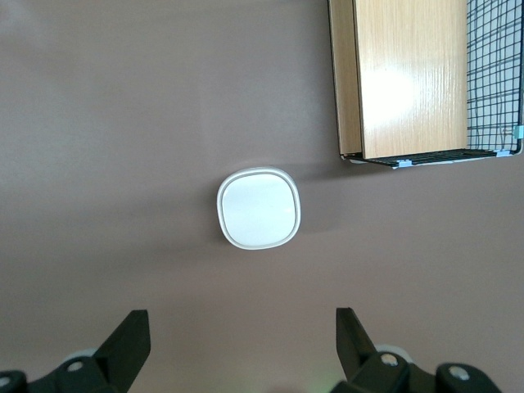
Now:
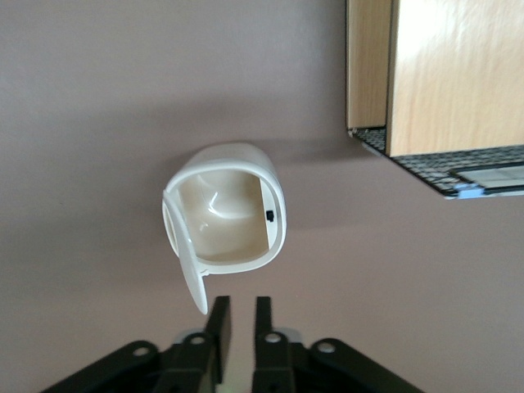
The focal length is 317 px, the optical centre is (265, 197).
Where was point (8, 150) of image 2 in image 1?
[101, 175]
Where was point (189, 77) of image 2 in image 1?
[230, 122]
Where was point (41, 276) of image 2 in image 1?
[107, 275]
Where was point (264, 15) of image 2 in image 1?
[281, 83]
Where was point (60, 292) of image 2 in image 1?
[120, 290]
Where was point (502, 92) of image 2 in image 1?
[428, 117]
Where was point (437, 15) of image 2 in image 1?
[382, 76]
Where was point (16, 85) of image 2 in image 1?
[114, 130]
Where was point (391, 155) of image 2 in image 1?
[366, 158]
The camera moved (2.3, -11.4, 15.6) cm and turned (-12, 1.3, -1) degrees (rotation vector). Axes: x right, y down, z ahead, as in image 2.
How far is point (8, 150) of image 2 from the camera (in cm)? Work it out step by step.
Same point in image 1: (101, 175)
Lens distortion: small
Without the rotation = (101, 175) rotated by (12, -1.3, 1) degrees = (86, 102)
Shift in x = 86 - 8 = 78 px
Pixels from centre = 86 - 265 = -179 px
Depth = (focal length × move right - pixels from centre × move ahead) / shift = (317 × 2.3 - (-179) × 15.6) / 78 = (729.1 - (-2792.4)) / 78 = 3521.5 / 78 = 45.1 cm
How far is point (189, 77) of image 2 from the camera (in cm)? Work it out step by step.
Same point in image 1: (230, 122)
Lens distortion: small
Without the rotation = (230, 122) rotated by (12, -1.3, 1) degrees = (222, 46)
Shift in x = 222 - 189 = 33 px
Pixels from centre = 222 - 265 = -43 px
Depth = (focal length × move right - pixels from centre × move ahead) / shift = (317 × 2.3 - (-43) × 15.6) / 33 = (729.1 - (-670.8)) / 33 = 1399.9 / 33 = 42.4 cm
